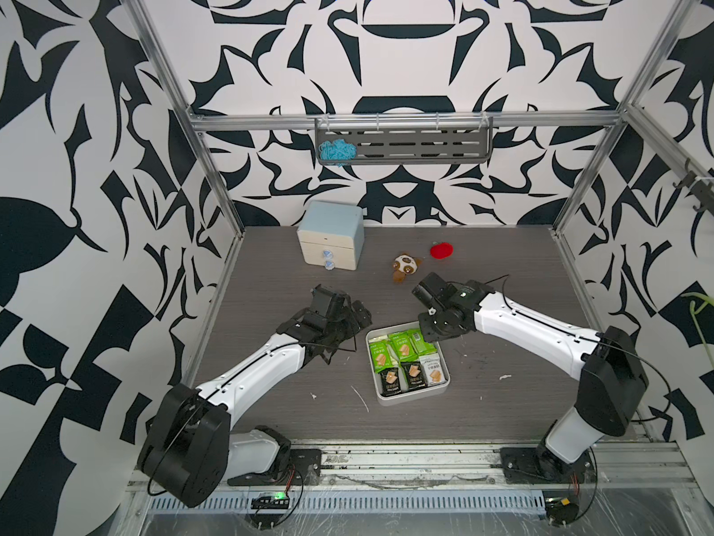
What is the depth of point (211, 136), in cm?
99.4
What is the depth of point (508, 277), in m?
1.09
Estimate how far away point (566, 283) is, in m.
1.09
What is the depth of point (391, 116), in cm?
92.6
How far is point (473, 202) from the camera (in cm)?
119.1
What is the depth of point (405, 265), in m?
1.07
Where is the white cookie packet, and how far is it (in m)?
(431, 365), 0.872 m
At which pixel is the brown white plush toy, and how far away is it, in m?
(404, 264), 1.081 m
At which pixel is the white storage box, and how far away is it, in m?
(382, 399), 0.805 m
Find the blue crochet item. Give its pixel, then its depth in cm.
(341, 152), 92.0 cm
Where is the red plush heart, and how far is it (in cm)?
(440, 251), 114.1 cm
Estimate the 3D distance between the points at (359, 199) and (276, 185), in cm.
27.9
